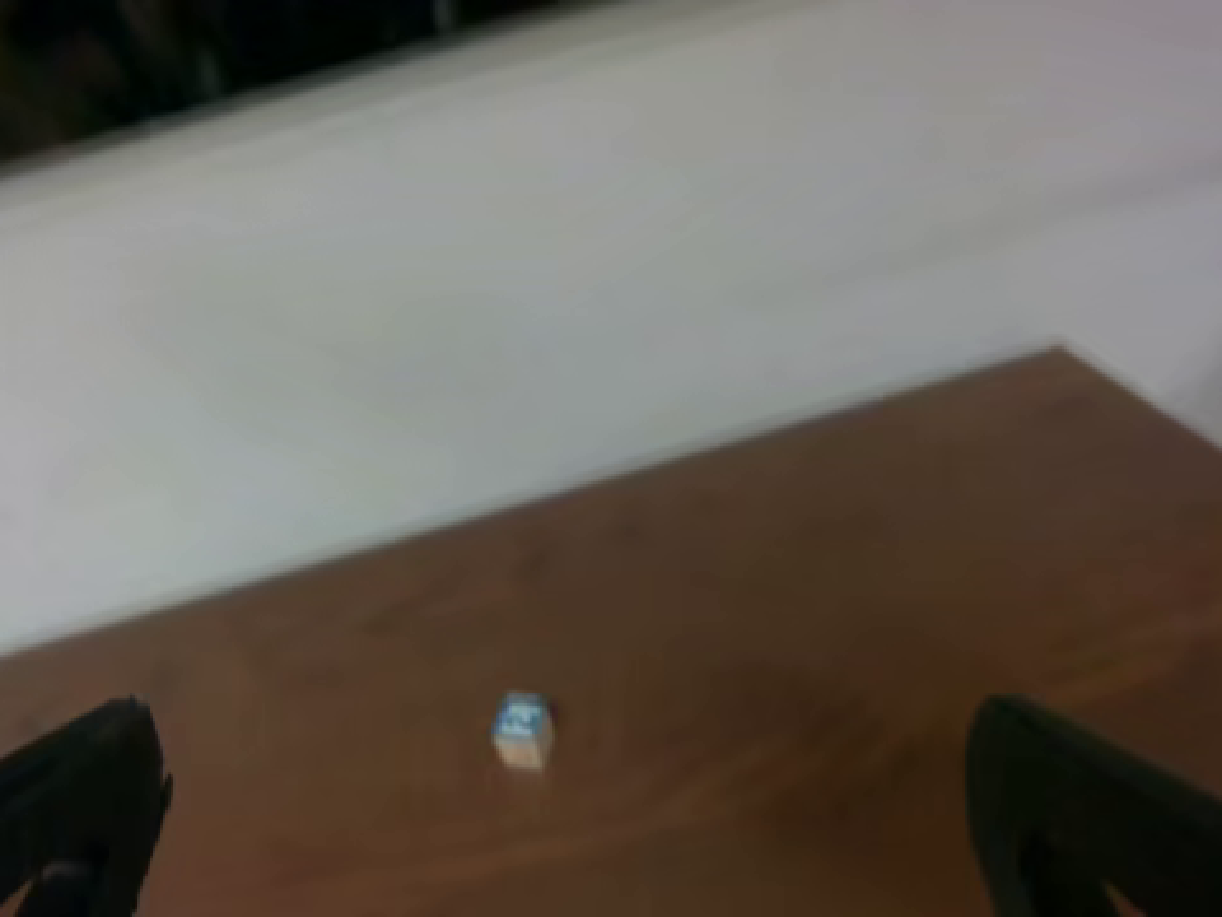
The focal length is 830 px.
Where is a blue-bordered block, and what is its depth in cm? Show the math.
Pixel: (520, 734)
Endpoints: (523, 694), (523, 767)
Size in the image = 767 − 694 = 73 px
Actual size ≈ 4.8 cm
Distance = focal length × actual size ÷ size in the image = 830 × 4.8 ÷ 73 = 54.6 cm
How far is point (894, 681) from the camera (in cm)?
54.3
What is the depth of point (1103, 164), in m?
0.713
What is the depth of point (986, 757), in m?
0.090
